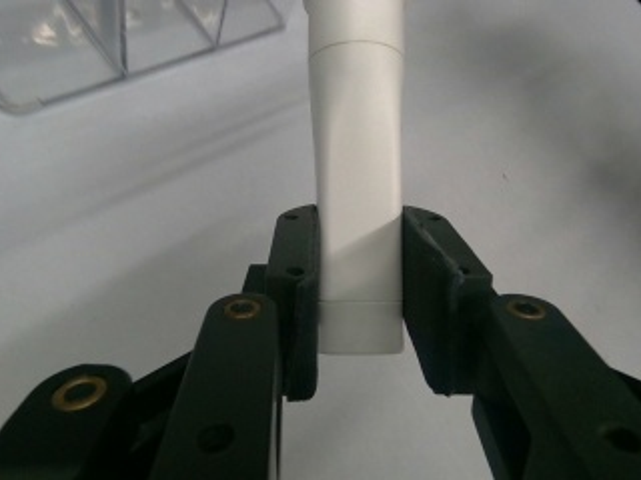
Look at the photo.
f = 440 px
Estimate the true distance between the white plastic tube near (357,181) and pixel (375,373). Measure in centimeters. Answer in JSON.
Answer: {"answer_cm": 9.3}
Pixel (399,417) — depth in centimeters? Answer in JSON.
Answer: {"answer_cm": 15.8}
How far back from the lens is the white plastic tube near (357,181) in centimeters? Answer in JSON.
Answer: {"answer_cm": 9.3}
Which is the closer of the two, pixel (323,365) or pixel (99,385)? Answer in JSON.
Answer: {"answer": "pixel (99,385)"}
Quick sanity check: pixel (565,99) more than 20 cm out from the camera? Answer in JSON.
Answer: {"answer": true}
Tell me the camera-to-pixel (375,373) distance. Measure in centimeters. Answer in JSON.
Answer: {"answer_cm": 16.1}
